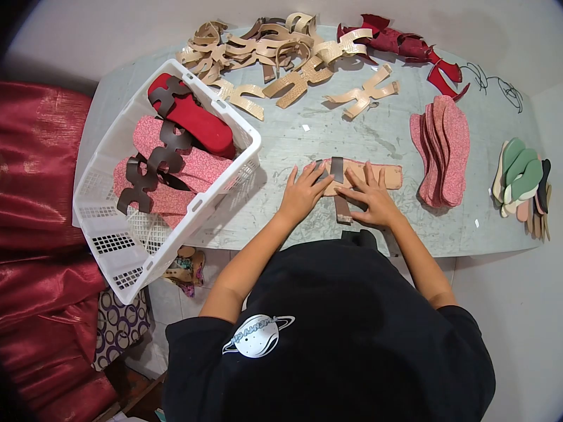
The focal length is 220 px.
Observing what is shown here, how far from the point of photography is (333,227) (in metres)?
0.484

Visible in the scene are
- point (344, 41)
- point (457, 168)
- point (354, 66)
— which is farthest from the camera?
point (354, 66)

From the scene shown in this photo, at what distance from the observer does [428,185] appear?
0.423 meters

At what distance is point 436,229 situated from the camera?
450 millimetres

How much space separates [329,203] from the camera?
1.597 ft

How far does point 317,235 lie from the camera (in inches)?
19.09

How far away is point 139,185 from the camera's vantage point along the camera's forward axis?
0.374m

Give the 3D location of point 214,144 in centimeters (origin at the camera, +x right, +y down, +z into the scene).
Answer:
(-12.7, -12.4, 37.9)

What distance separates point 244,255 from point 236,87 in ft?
1.421

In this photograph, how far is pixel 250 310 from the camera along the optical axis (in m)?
0.235

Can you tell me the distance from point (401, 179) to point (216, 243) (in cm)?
47.3

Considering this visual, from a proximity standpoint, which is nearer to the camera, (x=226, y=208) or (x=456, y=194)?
(x=456, y=194)

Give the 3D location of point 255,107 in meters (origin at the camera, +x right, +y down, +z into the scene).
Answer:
(-0.068, -0.259, 0.501)

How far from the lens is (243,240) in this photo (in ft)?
1.640

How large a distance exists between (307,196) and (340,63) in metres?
0.392

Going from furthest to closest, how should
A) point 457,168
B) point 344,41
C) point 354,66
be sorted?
point 354,66
point 344,41
point 457,168

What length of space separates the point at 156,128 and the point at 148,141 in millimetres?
31

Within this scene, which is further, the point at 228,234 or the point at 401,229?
the point at 228,234

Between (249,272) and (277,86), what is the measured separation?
42.7 centimetres

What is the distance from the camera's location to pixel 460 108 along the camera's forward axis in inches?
17.45

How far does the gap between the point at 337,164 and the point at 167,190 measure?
0.387 meters

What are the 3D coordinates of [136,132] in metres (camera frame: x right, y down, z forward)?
(-0.300, -0.159, 0.352)

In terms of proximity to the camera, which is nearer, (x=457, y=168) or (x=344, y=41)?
(x=457, y=168)
